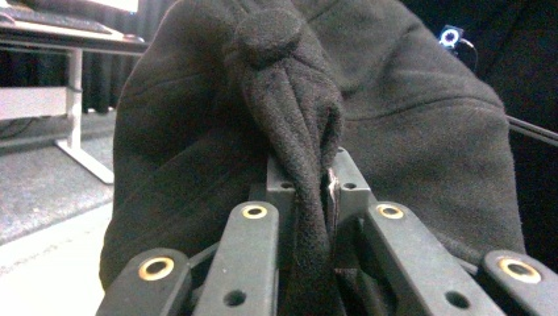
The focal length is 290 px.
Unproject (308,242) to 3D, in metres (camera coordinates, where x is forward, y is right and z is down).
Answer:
(0.080, 0.008, 0.024)

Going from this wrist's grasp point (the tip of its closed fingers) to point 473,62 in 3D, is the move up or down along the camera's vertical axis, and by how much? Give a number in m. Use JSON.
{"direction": "up", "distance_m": 0.382}

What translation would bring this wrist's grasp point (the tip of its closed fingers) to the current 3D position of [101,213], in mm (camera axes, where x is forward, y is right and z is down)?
(1242, -856, 258)

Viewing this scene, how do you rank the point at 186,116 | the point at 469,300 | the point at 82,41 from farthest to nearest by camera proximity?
the point at 82,41 → the point at 186,116 → the point at 469,300

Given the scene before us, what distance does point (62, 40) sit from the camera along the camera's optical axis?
3.128 feet

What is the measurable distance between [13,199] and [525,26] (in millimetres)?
2227

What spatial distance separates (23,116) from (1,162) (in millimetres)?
259

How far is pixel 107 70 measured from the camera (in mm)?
2133

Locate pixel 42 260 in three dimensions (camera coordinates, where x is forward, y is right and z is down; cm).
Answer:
(106.4, -88.8, 38.2)

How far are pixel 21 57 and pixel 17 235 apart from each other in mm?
1100

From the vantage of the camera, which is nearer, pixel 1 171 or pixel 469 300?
pixel 469 300

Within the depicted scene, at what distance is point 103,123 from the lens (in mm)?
2176

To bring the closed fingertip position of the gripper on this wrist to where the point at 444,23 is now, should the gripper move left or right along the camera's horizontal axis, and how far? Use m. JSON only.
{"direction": "right", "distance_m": 0.650}

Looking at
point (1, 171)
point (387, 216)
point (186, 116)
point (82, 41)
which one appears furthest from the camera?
point (1, 171)

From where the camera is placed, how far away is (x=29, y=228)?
118.2cm

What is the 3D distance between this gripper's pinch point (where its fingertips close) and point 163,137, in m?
0.07

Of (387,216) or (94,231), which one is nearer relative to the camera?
(387,216)

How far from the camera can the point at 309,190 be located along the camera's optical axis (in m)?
0.08

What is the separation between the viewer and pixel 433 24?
1.15 metres

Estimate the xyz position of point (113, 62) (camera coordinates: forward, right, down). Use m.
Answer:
(2.146, -1.251, -0.724)

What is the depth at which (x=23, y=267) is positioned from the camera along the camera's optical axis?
1.02 metres

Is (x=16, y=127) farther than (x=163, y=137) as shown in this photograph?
Yes

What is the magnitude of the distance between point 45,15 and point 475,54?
1771 mm

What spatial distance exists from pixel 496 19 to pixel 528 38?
5.10 inches

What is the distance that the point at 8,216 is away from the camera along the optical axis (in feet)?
3.94

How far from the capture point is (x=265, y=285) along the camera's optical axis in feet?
0.17

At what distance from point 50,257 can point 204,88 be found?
52.41 inches
